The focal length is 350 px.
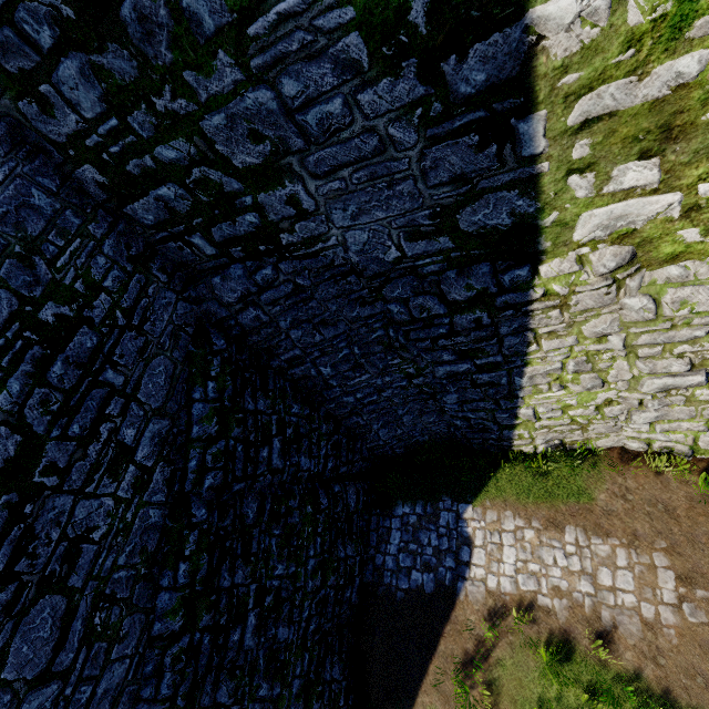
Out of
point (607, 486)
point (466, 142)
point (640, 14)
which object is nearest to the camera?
point (640, 14)

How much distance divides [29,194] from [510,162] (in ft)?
20.2

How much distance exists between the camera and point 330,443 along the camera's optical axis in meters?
8.72

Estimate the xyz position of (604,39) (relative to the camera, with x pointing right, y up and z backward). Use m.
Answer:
(2.11, 2.67, -3.00)

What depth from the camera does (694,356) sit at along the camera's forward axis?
224 inches

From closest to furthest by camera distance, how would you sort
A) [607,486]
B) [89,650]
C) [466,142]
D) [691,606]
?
[466,142] < [89,650] < [691,606] < [607,486]

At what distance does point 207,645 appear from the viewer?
598 centimetres

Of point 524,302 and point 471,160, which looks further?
point 524,302

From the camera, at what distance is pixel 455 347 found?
22.1 ft

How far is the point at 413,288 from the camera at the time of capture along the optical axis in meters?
6.04

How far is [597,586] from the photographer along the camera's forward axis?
7.18 metres

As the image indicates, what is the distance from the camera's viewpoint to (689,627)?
253 inches

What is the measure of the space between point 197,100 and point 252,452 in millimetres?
5667

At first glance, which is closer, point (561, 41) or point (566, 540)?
point (561, 41)

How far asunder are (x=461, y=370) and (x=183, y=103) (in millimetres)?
6051

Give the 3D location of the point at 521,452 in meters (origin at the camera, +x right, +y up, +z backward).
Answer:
(4.24, -2.49, -9.01)

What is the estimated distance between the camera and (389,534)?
944 centimetres

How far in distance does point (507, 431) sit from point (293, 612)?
242 inches

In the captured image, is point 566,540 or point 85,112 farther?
point 566,540

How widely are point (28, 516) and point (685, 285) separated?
9.19 m

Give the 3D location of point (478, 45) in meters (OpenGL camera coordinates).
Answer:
(1.10, 2.75, -3.16)

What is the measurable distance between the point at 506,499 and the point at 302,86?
907cm

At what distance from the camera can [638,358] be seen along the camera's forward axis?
6055 mm
